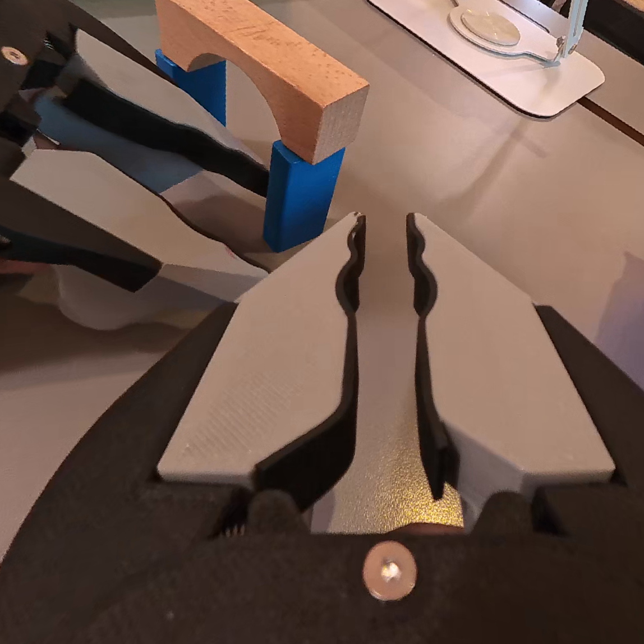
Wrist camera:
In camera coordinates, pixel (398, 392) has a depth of 20.5 centimeters.
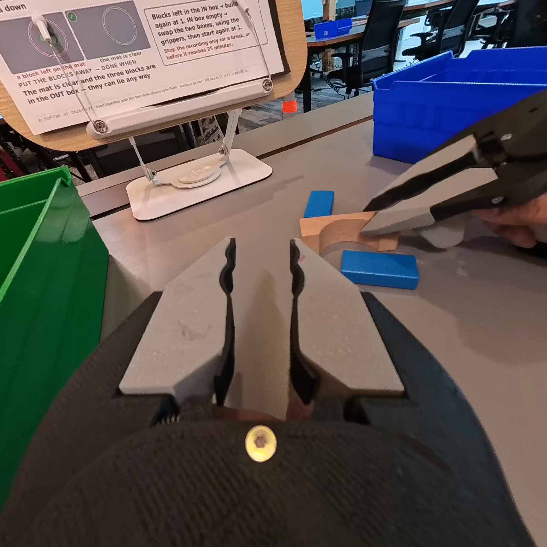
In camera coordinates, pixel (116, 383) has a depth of 6.4 centimeters.
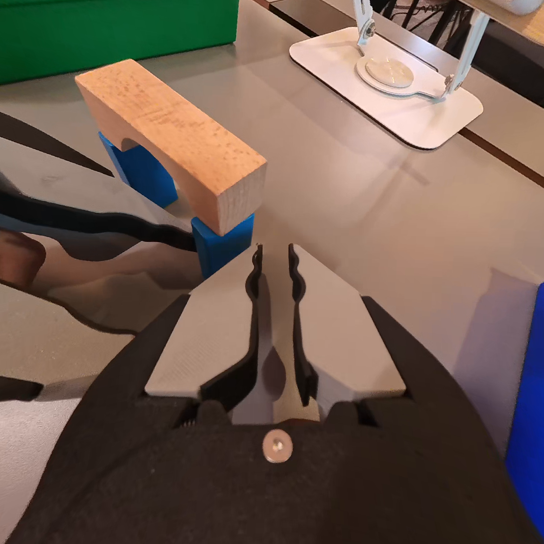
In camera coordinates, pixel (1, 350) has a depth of 7.5 centimeters.
